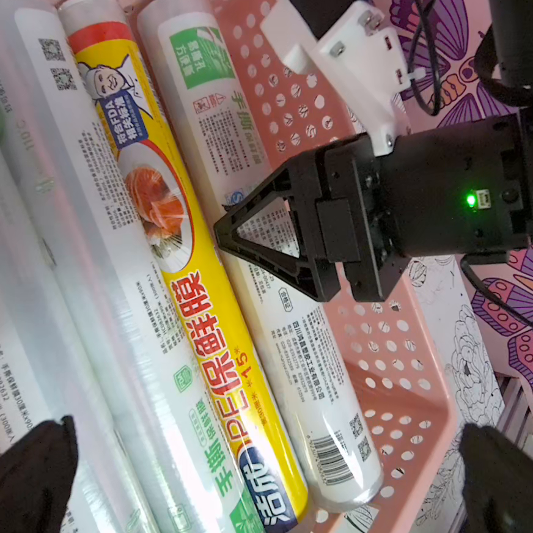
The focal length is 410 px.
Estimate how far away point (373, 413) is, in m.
0.316
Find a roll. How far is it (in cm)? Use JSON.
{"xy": [9, 30], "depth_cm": 18.1}
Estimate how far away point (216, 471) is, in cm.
19.8
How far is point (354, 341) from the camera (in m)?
0.326
